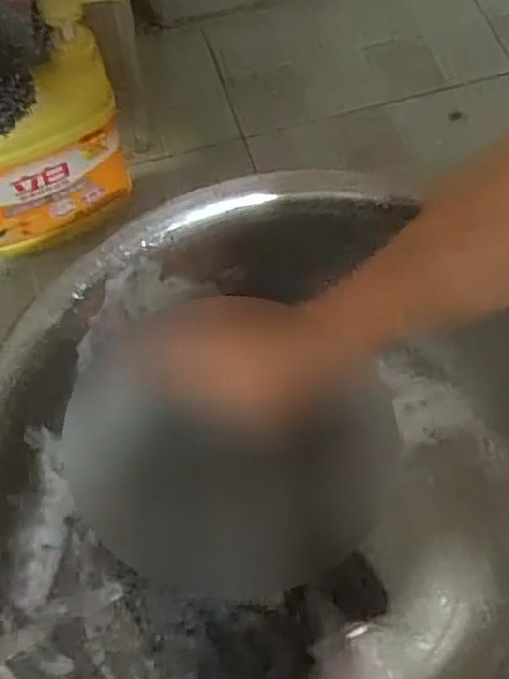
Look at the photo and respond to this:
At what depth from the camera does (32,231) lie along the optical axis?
23.08 inches

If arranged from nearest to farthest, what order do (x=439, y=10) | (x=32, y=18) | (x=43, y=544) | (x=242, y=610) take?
(x=32, y=18)
(x=43, y=544)
(x=242, y=610)
(x=439, y=10)

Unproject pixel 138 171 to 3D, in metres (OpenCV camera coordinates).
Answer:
(-0.110, -0.160, 0.670)

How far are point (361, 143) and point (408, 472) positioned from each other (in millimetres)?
316

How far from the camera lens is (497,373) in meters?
0.59

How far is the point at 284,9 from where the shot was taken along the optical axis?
2.421 ft

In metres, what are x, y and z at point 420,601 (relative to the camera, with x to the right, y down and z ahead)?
(0.121, 0.190, 0.559)

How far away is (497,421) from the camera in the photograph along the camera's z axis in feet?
1.93

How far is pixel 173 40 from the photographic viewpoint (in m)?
0.73

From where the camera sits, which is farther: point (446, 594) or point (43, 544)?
point (446, 594)

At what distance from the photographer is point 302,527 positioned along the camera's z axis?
1.881ft

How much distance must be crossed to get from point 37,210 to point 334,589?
14.48 inches

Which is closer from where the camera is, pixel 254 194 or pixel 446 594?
pixel 254 194

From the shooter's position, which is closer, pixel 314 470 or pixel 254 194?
pixel 254 194

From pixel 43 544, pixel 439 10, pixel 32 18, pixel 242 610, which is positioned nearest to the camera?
pixel 32 18

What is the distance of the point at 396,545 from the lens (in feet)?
1.88

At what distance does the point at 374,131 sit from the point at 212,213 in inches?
10.60

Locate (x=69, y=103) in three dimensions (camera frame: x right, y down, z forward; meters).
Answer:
(-0.129, -0.164, 0.481)

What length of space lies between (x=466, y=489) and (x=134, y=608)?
26.4 centimetres

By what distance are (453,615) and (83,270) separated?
36.4 cm

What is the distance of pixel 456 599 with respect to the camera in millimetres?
558

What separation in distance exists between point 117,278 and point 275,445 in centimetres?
19.0

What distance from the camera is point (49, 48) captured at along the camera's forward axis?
452 mm
